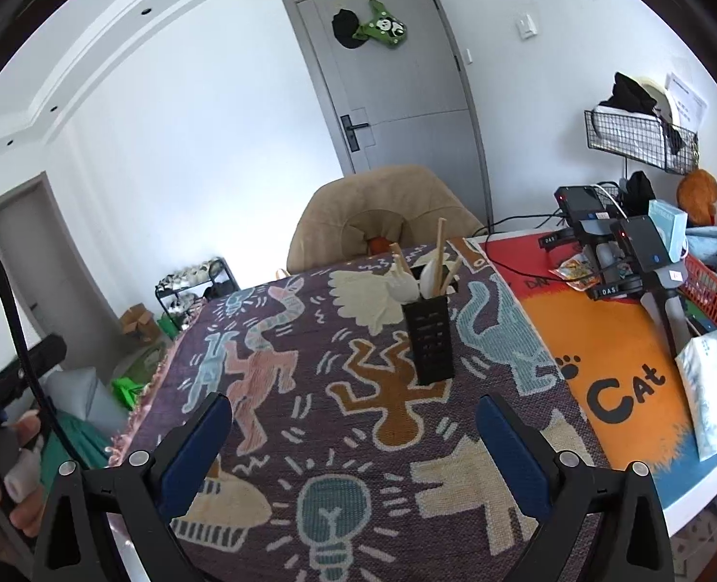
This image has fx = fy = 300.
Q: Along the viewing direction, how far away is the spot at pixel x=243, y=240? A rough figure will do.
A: 195 centimeters
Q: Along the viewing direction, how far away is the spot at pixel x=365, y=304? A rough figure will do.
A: 52 centimeters
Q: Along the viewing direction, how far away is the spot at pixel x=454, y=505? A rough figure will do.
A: 21 centimeters
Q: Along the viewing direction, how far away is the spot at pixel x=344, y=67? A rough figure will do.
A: 135 centimeters
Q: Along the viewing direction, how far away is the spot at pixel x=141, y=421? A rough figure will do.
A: 40 centimeters
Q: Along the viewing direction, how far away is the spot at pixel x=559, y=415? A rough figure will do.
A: 24 centimeters
